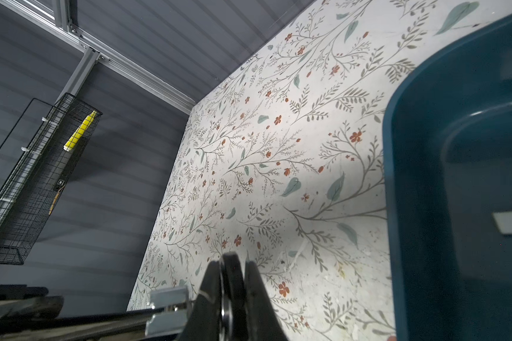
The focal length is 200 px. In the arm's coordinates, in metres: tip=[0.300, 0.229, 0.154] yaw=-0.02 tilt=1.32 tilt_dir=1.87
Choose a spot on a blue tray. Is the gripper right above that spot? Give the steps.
Blue tray: pixel (456, 136)
Where the gripper would land: (365, 299)
Error right in the picture ≈ 0.110 m
Error up in the picture ≈ 0.088 m
Picture right, in the arm's axes = (cos(yaw), sin(yaw)) = (cos(-0.02), sin(-0.02)) = (1.000, -0.020)
Picture up, in the arm's axes = (-sin(yaw), cos(yaw)) = (0.020, 1.000)
Move = error right × picture right + error up × picture up = 0.110 × (1.000, -0.020) + 0.088 × (0.020, 1.000) = (0.112, 0.086) m
Goal = tip + move = (0.300, 0.229) + (0.112, 0.086) = (0.412, 0.315) m
Distance to move = √(0.112² + 0.086²) = 0.141 m
Lined up (within 0.02 m)? 0.141 ≥ 0.02, so no
